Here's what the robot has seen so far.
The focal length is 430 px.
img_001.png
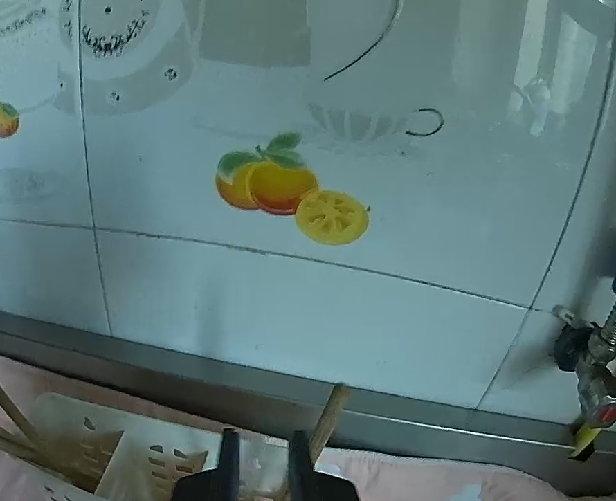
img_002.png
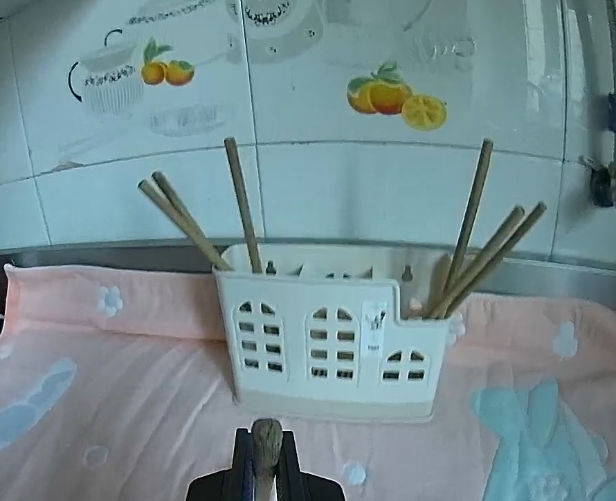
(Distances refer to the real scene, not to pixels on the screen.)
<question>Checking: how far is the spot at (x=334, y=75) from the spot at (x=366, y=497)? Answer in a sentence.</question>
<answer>It's about 38.7 cm.</answer>
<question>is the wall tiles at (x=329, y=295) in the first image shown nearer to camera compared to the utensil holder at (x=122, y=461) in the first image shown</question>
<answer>Nope.</answer>
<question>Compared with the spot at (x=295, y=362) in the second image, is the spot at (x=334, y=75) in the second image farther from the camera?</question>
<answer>Yep.</answer>
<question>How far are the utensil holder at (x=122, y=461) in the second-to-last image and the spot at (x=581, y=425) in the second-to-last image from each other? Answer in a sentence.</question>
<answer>I'd say 40.1 cm.</answer>
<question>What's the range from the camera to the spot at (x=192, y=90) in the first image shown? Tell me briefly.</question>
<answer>24.4 cm from the camera.</answer>
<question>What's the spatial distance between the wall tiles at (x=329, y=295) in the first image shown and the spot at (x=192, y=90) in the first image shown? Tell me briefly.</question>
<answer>16.7 cm</answer>
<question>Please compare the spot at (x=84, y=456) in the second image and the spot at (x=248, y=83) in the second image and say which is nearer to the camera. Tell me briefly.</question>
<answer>The spot at (x=84, y=456) in the second image, I think.</answer>
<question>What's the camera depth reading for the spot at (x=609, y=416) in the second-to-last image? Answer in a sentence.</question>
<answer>Its depth is about 22.2 cm.</answer>
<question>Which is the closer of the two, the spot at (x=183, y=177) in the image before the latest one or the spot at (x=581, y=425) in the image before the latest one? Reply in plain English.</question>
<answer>The spot at (x=183, y=177) in the image before the latest one, by the look of it.</answer>
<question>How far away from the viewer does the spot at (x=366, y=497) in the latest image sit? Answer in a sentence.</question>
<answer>It's about 28.2 cm away.</answer>
